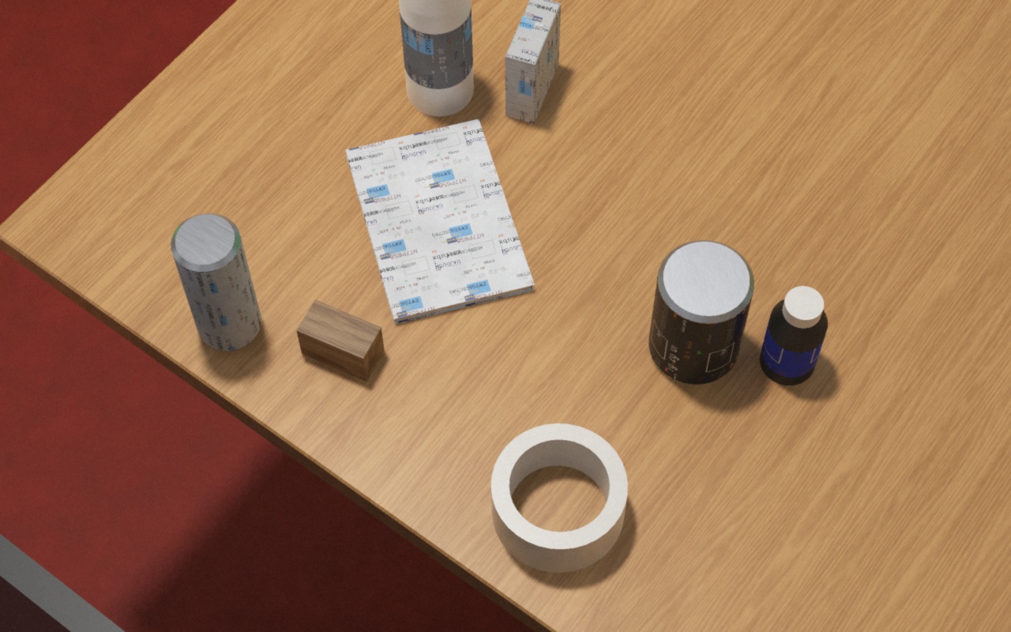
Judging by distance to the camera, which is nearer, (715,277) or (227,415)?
(715,277)

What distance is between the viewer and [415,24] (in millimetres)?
1436

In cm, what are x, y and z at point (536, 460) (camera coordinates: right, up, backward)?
(2.4, -11.2, -135.6)

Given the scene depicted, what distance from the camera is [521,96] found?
4.946ft

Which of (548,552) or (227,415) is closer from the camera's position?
(548,552)

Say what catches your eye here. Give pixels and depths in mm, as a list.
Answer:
- bottle (794, 336): 1347 mm
- box (532, 59): 1464 mm

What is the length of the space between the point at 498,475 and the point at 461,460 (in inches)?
2.62

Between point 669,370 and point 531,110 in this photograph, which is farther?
point 531,110

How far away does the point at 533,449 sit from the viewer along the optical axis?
1.335 metres

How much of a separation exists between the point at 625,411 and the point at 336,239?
28.9 centimetres

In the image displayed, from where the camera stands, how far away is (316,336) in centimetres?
138.7

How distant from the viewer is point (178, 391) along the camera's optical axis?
7.179 ft

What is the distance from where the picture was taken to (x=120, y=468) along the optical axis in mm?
2136

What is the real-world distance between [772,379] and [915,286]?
15.4 centimetres

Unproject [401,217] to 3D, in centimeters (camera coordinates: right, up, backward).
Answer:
(-8.8, 8.3, -147.8)

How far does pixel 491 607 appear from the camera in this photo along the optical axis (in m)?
2.047

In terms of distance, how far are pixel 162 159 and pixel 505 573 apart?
1.592ft

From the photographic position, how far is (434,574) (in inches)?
81.38
